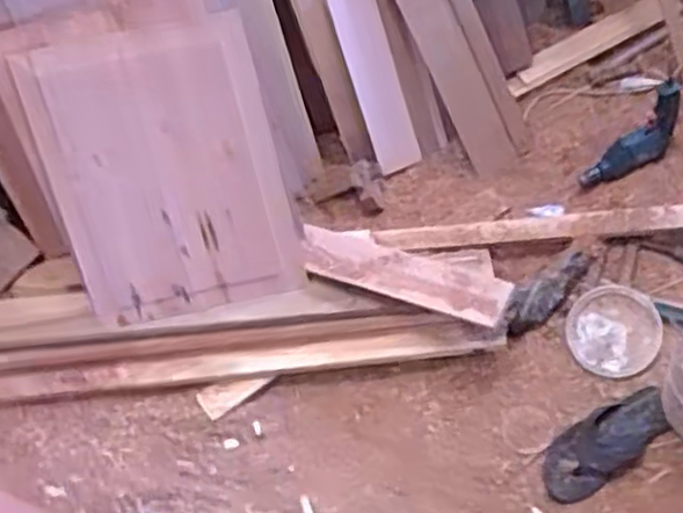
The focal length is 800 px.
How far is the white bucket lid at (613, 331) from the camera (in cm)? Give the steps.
Edges: (563, 332), (663, 332)
Real size ≈ 19.7 cm
Size in pixels = 663 − 563 = 100 px
Depth = focal length × real size / size in pixels = 800 × 19.7 / 100 = 157.6 cm
